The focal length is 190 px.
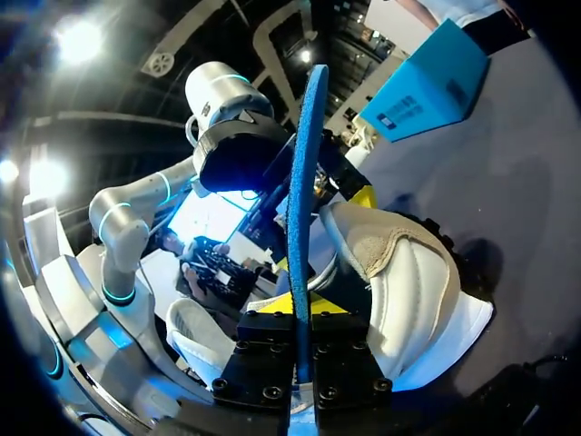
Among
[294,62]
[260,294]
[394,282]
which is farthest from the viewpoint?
[294,62]

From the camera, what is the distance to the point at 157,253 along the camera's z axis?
8.975 feet

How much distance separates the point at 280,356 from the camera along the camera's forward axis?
0.063m

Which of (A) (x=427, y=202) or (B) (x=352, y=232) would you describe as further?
(A) (x=427, y=202)

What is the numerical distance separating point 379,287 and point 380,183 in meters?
0.395

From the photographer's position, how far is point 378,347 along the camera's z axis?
0.068m

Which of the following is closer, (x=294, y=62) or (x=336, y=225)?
(x=336, y=225)

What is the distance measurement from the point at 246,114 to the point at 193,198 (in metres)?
1.925

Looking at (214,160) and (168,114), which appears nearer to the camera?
(214,160)

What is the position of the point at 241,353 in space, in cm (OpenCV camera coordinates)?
(-2.6, 5.4, 6.2)

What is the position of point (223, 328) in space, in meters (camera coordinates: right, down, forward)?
(-1.265, 1.671, 2.523)

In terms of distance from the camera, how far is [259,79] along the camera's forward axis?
16.677ft

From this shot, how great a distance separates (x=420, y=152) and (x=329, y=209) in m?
0.333

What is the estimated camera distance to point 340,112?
21.342 ft

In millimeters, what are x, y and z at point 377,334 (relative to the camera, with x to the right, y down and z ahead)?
(33, 50, 71)

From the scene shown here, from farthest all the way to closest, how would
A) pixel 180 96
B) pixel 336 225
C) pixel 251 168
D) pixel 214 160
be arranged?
1. pixel 180 96
2. pixel 251 168
3. pixel 214 160
4. pixel 336 225

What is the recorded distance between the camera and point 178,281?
8.268ft

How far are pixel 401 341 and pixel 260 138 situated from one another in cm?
17.2

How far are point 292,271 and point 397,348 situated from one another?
0.062m

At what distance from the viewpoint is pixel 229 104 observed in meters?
0.176

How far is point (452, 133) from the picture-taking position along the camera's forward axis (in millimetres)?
227

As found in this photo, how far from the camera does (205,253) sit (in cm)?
145.4

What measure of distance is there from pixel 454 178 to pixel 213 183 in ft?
0.893
